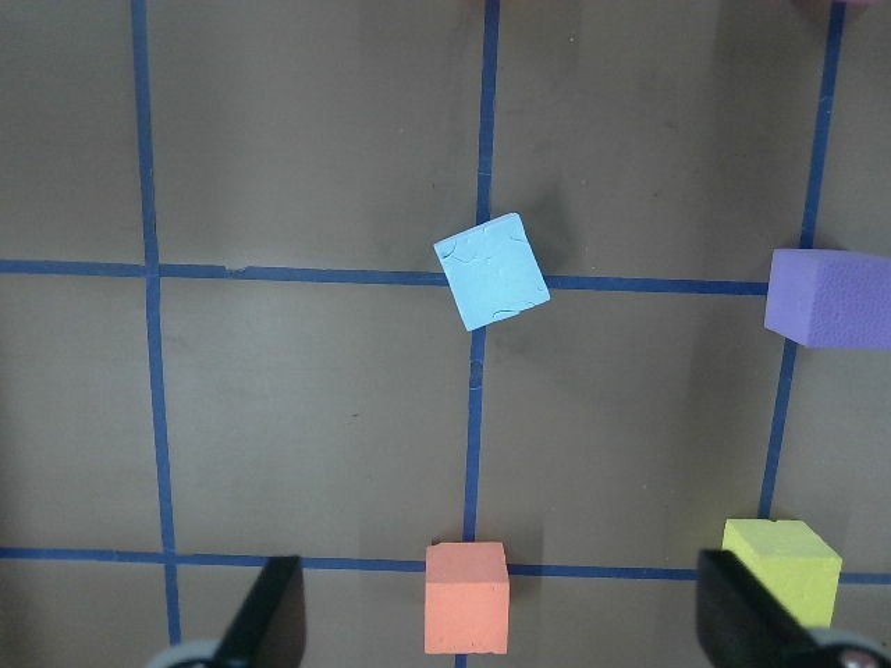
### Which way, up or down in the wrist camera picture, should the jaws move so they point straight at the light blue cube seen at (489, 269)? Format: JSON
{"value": "up"}

